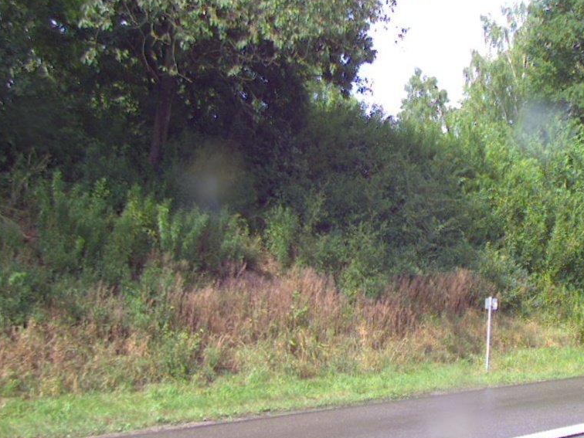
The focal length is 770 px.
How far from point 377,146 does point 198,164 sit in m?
5.74

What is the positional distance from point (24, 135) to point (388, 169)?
29.8 feet

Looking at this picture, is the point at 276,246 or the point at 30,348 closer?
the point at 30,348

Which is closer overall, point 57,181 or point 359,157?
point 57,181

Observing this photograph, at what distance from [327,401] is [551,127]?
23.6 meters

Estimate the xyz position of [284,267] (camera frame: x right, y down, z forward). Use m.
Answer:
(-0.15, 1.04, 16.72)

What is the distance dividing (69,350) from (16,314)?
94 cm

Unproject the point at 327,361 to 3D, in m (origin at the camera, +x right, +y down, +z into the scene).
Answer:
(0.67, 2.53, 13.92)

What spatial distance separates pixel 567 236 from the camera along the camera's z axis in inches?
836

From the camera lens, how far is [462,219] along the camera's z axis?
805 inches

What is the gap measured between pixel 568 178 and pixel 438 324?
35.5 feet

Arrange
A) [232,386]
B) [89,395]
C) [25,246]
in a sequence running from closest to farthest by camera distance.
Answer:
[89,395]
[232,386]
[25,246]

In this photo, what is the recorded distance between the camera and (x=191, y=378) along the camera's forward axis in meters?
12.0

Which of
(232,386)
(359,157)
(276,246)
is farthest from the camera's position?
(359,157)

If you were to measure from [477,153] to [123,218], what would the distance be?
14.2 m

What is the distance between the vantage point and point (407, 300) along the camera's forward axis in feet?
54.5

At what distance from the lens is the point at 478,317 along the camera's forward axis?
1802 centimetres

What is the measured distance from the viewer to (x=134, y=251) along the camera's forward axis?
47.6ft

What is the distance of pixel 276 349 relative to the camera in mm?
13458

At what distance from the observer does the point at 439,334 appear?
1651 cm

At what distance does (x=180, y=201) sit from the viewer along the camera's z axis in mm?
16584

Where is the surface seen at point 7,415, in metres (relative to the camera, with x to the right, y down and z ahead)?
(-3.43, 2.29, 9.11)

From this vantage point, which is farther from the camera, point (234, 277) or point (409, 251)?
point (409, 251)
